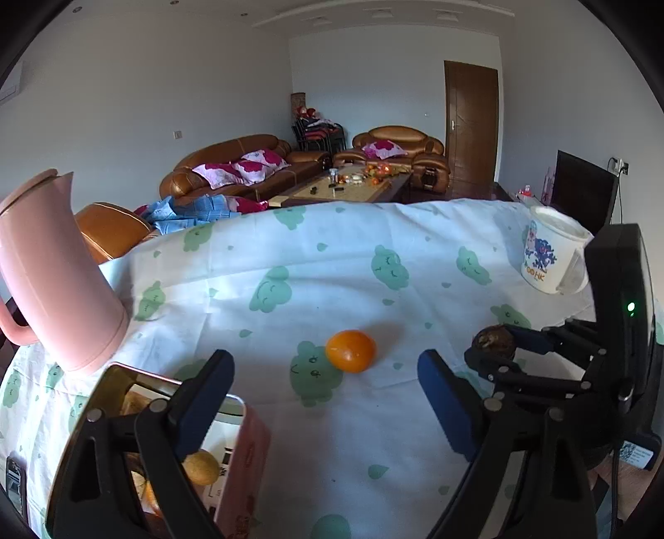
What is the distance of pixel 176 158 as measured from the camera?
2.13 m

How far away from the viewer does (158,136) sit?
1828mm

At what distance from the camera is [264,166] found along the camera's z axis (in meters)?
2.43

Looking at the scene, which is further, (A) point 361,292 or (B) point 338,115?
(B) point 338,115

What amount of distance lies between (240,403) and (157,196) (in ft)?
8.84

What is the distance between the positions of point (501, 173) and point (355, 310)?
4.29 m

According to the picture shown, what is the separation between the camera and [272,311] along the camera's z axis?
0.882 feet

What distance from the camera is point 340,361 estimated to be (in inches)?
7.52

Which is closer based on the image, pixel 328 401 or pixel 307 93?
pixel 328 401

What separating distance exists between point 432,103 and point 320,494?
14.383 feet

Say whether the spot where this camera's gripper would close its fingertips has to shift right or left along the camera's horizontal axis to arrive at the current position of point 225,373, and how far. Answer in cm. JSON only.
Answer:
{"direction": "left", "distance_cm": 4.3}

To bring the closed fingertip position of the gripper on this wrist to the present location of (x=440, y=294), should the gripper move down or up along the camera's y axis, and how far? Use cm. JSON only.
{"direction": "up", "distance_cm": 2.3}

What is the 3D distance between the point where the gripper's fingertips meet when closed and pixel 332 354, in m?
0.07

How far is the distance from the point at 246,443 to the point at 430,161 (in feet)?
11.09

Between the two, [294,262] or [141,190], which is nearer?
[294,262]

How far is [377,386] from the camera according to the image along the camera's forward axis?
188mm

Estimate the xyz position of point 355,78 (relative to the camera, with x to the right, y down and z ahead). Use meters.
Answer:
(0.488, -3.314, 3.098)

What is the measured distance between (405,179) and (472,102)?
103.18 inches

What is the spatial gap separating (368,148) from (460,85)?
200.1 centimetres

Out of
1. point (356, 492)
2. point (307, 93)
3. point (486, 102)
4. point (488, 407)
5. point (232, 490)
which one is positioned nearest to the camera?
point (488, 407)

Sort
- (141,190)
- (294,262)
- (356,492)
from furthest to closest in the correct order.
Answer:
(141,190) → (294,262) → (356,492)

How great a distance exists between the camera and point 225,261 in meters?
0.31

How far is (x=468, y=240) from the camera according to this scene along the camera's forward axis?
31.6 cm

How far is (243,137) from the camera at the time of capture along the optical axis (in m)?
2.88

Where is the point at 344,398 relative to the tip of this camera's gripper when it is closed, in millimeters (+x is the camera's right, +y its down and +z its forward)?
(15, 54, 51)

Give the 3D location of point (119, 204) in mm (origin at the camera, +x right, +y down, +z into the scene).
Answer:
(-1883, -730, 1677)

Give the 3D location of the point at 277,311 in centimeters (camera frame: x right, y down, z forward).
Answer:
(-5.1, 3.0, 26.8)
